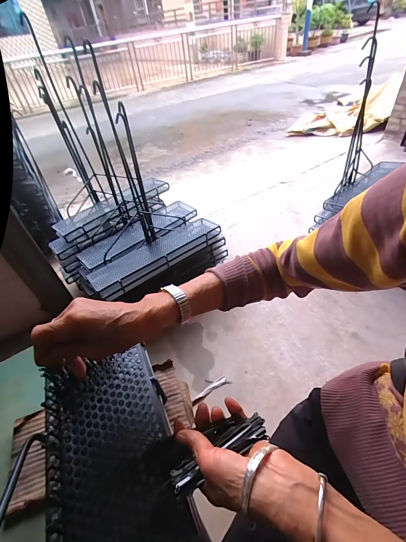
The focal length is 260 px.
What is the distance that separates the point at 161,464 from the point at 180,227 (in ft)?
3.587

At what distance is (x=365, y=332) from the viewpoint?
1.109 m

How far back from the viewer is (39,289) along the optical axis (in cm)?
119.7

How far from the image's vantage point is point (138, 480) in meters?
0.286

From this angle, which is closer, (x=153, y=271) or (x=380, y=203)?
(x=380, y=203)

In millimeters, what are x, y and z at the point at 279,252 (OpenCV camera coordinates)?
(109, -26, 369)

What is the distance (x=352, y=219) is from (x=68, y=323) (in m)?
0.298

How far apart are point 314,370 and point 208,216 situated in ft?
4.241

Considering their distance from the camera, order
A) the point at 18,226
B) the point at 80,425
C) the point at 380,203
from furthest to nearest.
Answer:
1. the point at 18,226
2. the point at 80,425
3. the point at 380,203

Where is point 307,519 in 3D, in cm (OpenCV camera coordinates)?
(8.0, 18.9, 19.9)

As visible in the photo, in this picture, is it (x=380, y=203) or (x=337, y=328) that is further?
(x=337, y=328)

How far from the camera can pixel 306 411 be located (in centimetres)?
40.9

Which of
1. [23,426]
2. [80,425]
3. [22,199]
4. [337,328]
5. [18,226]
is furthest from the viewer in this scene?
[22,199]

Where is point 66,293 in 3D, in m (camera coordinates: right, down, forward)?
(-0.683, 0.114, 1.303)

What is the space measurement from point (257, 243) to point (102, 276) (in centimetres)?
102.5

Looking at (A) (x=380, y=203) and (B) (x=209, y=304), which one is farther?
(B) (x=209, y=304)

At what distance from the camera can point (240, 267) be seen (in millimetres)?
368

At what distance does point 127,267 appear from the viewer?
1104mm

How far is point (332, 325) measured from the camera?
1.148 m

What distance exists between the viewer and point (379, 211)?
0.211m

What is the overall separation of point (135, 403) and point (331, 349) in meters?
0.980

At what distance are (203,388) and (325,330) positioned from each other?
0.582 metres

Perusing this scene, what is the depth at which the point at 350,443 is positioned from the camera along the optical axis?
338mm
